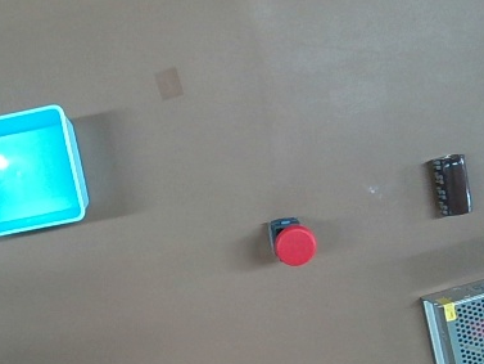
is the red button over 0.6 inches wide
1. No
2. Yes
2. Yes

How far away from the viewer does the red button sit?
1. 11 inches
2. 19 inches
2. 19 inches

